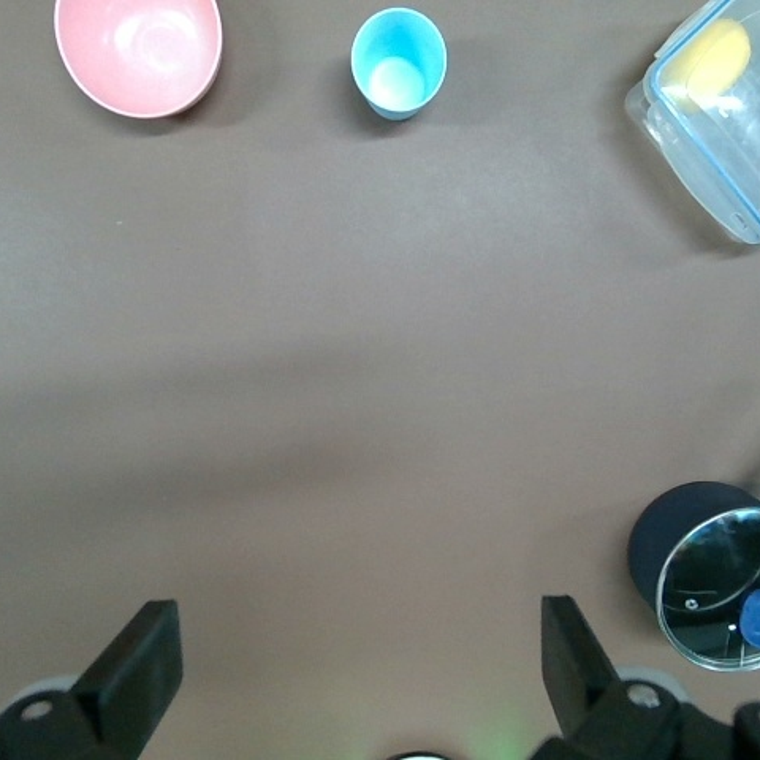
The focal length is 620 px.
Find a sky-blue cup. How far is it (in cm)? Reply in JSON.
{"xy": [398, 48], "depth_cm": 53.5}
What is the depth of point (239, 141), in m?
0.565
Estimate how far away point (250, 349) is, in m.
0.603
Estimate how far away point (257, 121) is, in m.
0.562
